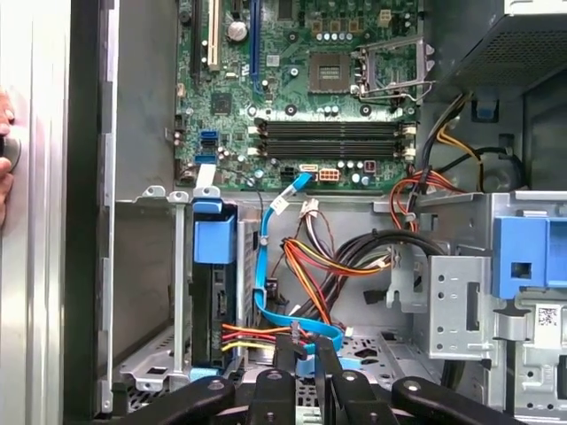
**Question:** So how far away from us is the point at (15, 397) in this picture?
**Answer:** Approx. 395 millimetres

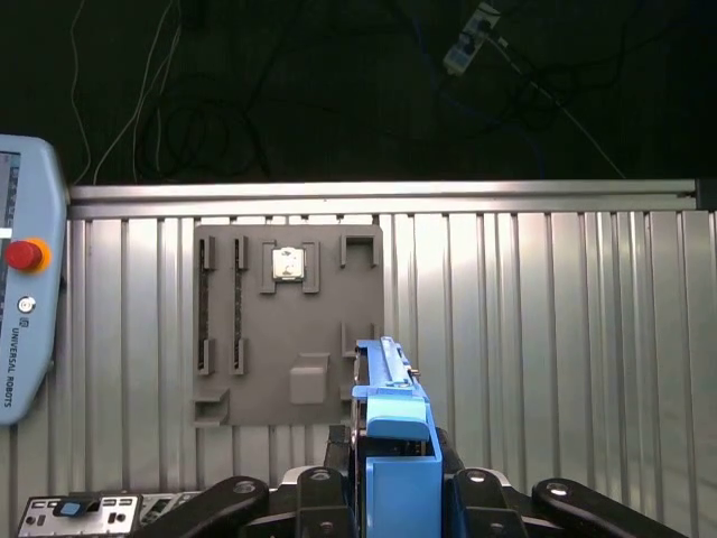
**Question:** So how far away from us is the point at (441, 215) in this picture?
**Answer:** Approx. 507 millimetres

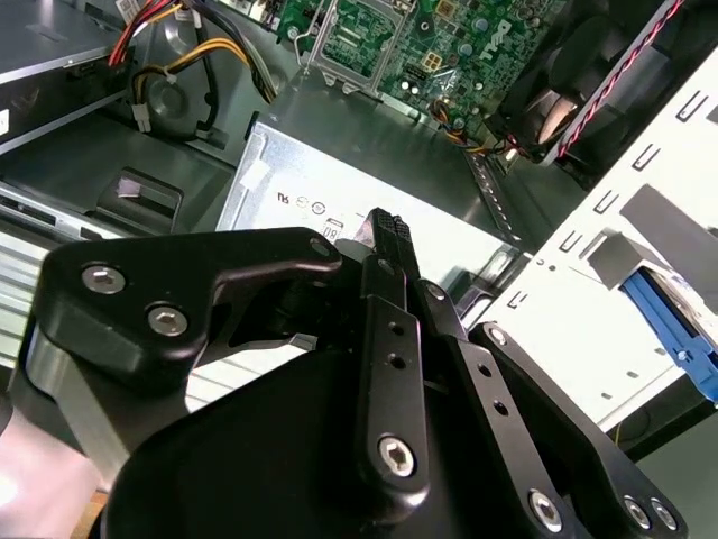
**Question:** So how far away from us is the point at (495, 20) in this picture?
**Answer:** Approx. 285 millimetres

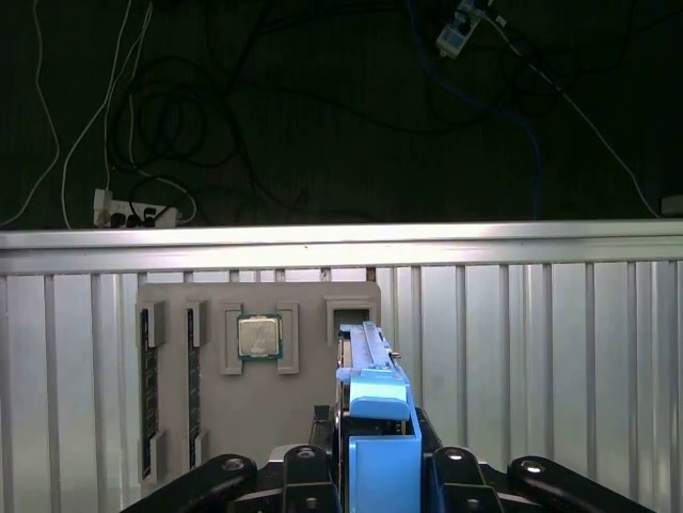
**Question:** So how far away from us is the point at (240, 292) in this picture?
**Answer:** Approx. 359 millimetres

